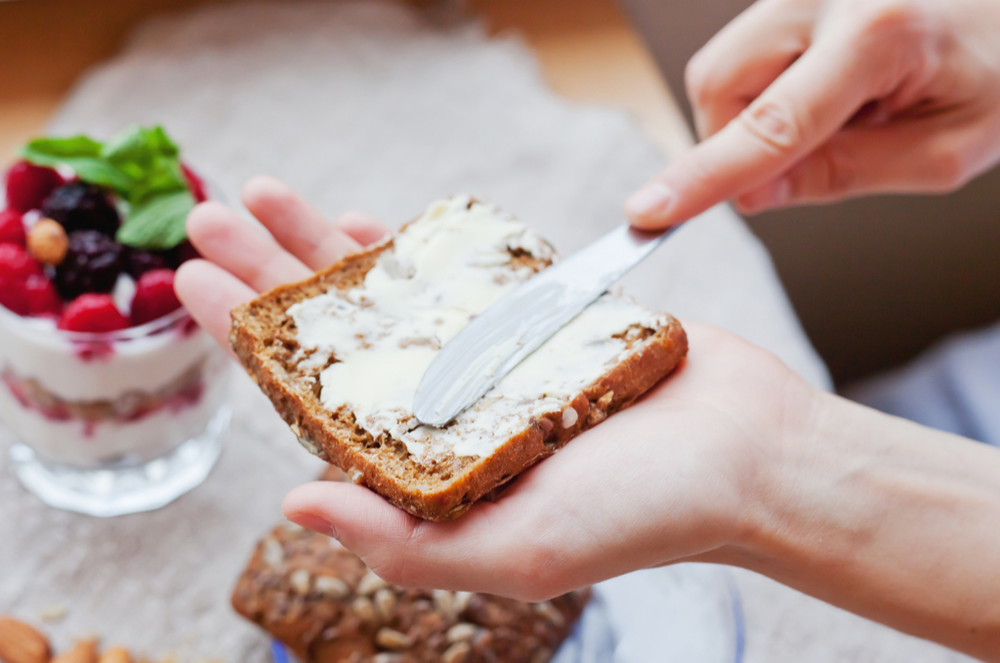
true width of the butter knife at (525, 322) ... 0.016 metres
